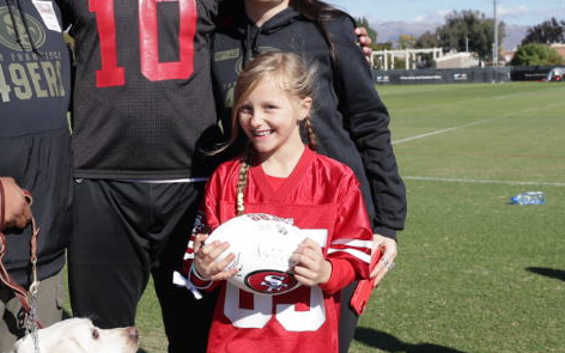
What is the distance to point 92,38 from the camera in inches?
116

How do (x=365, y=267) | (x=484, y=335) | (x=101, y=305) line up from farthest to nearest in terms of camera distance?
(x=484, y=335) > (x=101, y=305) > (x=365, y=267)

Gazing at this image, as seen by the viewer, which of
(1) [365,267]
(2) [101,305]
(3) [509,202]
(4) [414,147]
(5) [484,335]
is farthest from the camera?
(4) [414,147]

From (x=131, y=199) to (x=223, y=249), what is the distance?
710 millimetres

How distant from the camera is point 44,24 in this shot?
2.81 m

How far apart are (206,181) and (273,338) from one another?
76cm

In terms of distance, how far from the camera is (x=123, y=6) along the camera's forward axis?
9.53 feet

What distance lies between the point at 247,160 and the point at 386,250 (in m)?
0.63

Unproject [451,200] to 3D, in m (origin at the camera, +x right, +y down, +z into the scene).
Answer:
(2.38, 0.35, 11.46)

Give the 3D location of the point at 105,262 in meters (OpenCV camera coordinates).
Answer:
(-0.71, 0.35, 2.94)

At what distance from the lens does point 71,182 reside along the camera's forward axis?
9.47 feet

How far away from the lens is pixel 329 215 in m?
2.55

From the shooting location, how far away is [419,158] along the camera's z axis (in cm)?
1664

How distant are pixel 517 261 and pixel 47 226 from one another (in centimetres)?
605

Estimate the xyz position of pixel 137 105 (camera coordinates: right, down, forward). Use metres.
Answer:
(-0.56, -0.27, 2.86)

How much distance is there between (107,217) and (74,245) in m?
0.19

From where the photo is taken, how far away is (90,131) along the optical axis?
290 centimetres

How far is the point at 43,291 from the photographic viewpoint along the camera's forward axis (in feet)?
9.30

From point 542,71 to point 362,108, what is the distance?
80108mm

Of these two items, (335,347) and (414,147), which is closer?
(335,347)

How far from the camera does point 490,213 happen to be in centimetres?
1043

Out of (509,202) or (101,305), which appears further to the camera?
(509,202)
